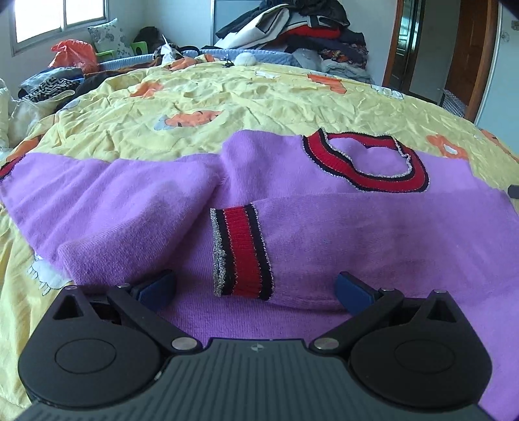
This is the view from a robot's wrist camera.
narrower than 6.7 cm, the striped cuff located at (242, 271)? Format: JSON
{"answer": true}

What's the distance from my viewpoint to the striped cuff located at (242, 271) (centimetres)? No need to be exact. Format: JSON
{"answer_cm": 14}

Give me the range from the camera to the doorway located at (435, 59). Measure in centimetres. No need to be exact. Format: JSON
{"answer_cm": 234}

